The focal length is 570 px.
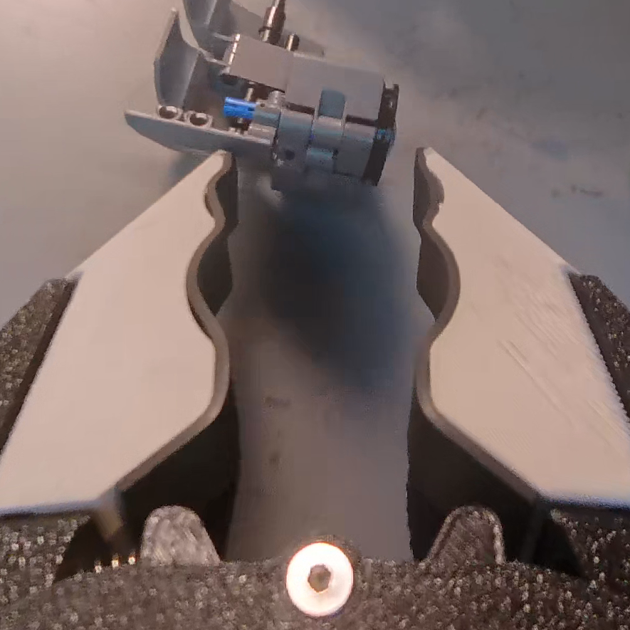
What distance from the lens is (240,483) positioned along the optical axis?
0.16 meters

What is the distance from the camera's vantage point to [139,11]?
0.17 metres

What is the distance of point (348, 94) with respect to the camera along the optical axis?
0.14 meters

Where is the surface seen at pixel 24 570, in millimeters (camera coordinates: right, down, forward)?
(-28, 24, 63)

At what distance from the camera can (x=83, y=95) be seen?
0.16 meters

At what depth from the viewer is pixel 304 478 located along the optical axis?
161 millimetres

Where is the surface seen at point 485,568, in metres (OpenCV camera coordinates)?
(0.016, 0.023, 0.058)

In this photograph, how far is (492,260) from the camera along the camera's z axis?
0.319ft

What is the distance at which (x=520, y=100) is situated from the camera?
0.722 ft

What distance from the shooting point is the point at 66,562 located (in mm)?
63

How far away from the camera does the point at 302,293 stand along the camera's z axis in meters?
0.17
